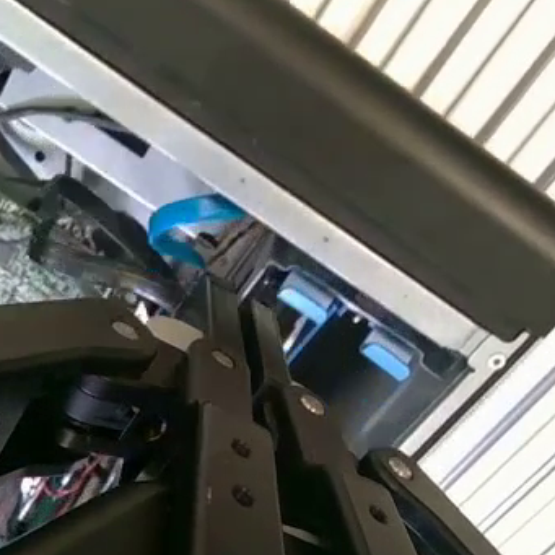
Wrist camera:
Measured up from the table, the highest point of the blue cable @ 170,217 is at 15 centimetres.
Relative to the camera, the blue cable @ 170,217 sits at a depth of 19 centimetres.
